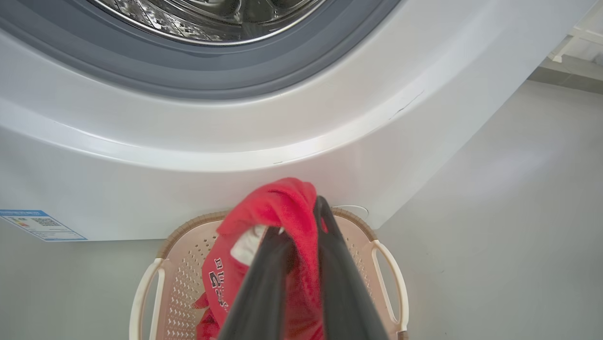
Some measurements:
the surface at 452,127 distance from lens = 0.250 m
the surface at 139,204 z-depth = 0.308 m
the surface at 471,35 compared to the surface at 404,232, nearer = the surface at 471,35
